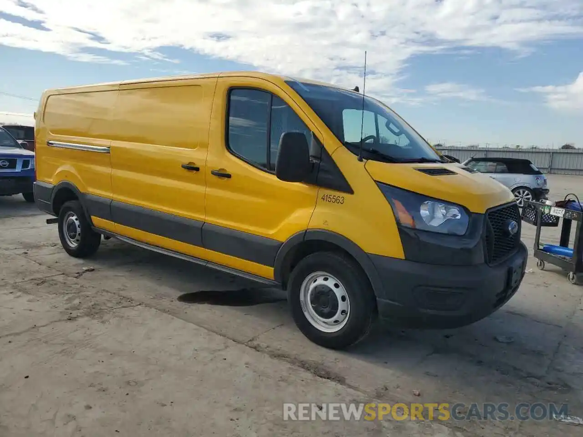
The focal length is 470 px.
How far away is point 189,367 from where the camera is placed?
3.38 m

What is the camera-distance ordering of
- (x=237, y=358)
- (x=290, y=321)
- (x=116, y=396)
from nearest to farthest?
1. (x=116, y=396)
2. (x=237, y=358)
3. (x=290, y=321)

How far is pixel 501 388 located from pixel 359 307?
1124 millimetres

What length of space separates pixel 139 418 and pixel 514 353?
2960mm

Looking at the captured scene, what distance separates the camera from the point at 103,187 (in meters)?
5.47

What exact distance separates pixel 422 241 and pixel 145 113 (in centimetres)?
324

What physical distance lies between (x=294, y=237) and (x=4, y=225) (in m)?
6.87

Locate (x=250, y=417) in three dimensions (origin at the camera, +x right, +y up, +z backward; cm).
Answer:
(-25, -119, -281)

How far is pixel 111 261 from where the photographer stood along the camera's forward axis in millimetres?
6137

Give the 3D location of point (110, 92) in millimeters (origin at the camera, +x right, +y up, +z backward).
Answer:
(-2069, 1448, -5402)

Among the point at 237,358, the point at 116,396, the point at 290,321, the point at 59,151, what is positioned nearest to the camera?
the point at 116,396

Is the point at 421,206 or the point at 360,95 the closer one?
the point at 421,206

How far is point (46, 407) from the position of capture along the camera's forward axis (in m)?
2.81

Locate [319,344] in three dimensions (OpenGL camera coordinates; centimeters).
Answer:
(22, -101, -378)

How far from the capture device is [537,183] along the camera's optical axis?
45.0 ft

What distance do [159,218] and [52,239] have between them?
3.46 metres

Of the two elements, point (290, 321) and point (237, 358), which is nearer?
point (237, 358)

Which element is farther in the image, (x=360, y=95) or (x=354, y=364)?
(x=360, y=95)

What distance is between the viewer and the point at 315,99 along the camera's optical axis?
3947mm

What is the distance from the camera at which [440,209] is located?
10.8ft

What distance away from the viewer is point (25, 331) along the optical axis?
3854 mm

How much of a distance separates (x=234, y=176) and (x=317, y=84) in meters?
1.15

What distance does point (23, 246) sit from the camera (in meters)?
6.77
